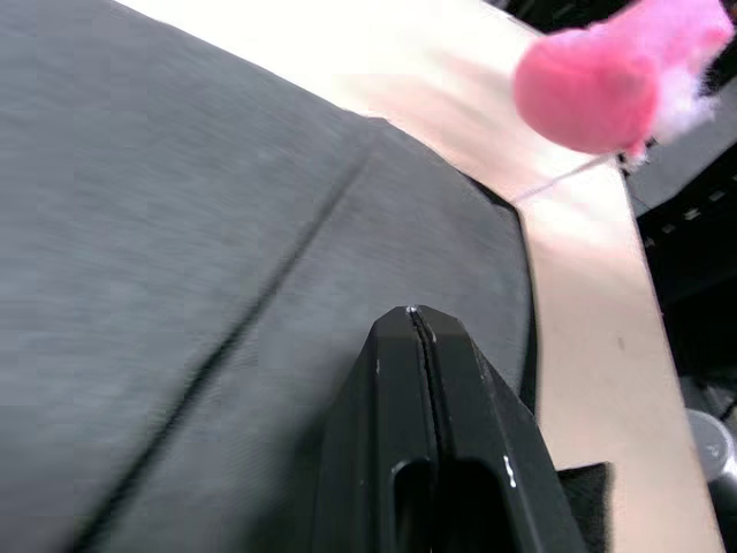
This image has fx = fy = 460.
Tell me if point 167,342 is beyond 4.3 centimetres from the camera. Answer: yes
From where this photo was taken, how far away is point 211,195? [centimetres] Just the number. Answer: 10.4
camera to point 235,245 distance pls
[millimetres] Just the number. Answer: 99
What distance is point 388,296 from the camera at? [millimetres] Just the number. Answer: 113
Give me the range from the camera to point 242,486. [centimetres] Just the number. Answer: 7.5
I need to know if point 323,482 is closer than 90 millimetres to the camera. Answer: yes
